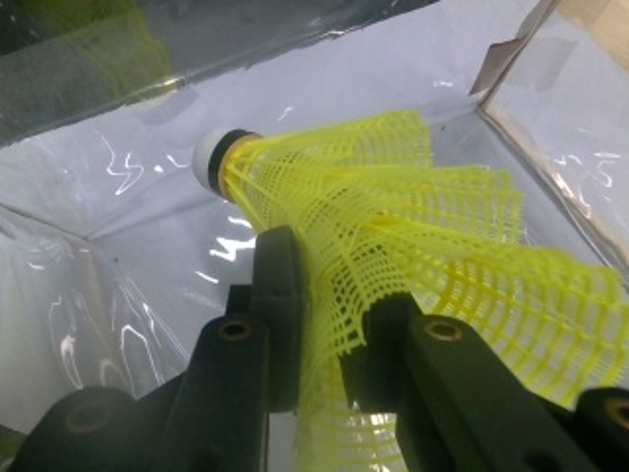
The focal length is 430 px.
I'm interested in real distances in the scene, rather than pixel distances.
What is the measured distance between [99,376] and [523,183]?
0.759 feet

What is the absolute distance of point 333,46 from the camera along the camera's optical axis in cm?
27.7

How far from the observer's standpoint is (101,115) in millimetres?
245

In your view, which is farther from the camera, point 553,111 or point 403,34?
point 403,34

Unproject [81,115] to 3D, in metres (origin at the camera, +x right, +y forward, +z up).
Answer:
(-0.140, 0.244, 0.073)

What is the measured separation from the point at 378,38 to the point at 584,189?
0.152 m

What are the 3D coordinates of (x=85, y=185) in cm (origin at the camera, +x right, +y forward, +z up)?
(-12.4, 22.1, 2.7)

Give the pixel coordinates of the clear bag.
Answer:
(36, 236)

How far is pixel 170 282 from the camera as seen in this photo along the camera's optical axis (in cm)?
20.0

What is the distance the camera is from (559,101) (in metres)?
0.264

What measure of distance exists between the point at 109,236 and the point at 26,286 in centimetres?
4.5

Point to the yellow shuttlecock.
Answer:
[407,256]

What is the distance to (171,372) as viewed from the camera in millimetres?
180

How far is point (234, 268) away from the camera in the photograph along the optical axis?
0.206 meters

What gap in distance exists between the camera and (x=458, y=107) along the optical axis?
0.259 m

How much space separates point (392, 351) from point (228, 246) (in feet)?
0.479

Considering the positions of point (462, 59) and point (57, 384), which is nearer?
point (57, 384)

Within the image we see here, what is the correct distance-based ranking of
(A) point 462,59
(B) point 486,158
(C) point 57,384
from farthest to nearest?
(A) point 462,59 > (B) point 486,158 > (C) point 57,384

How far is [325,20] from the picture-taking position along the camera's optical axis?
287mm
